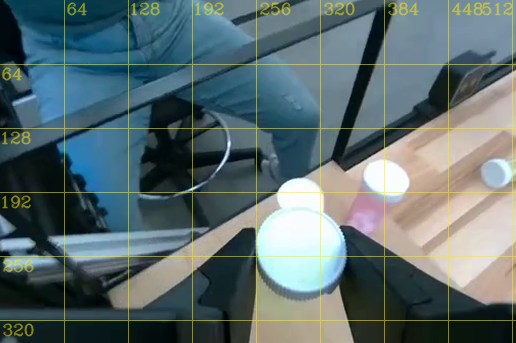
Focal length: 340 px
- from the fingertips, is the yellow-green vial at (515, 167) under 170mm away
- No
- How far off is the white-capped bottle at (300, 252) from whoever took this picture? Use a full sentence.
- The distance between the camera and the white-capped bottle at (300, 252) comes out to 93mm.
